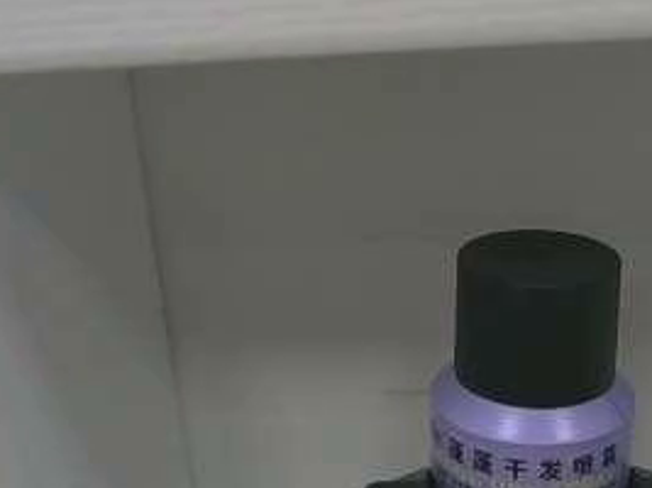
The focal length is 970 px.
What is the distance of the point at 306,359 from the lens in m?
0.25

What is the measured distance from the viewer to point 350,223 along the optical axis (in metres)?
0.23

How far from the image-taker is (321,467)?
253 millimetres

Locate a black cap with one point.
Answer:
(538, 323)

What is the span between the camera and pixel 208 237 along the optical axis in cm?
24.3

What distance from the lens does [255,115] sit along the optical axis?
0.765ft

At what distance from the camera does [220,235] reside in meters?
0.24

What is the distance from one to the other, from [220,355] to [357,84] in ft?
0.26

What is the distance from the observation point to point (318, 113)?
0.23 m

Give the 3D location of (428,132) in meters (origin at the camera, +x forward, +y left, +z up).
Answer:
(0.225, -0.024, 0.026)

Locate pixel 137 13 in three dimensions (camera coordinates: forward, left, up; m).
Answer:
(0.146, 0.027, 0.033)

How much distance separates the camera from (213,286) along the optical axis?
0.25 meters
